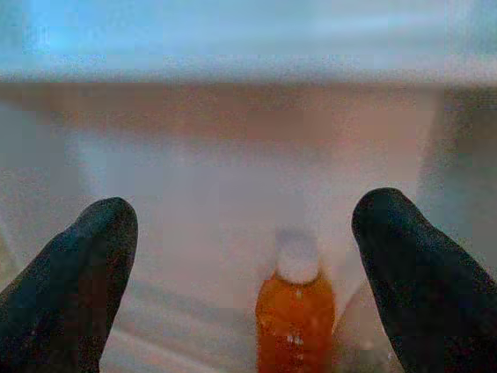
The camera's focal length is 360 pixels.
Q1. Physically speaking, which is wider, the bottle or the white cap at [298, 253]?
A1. the bottle

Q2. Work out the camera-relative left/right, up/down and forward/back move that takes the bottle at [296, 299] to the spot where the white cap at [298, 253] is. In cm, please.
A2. right 0.3 cm, up 2.9 cm and forward 0.7 cm

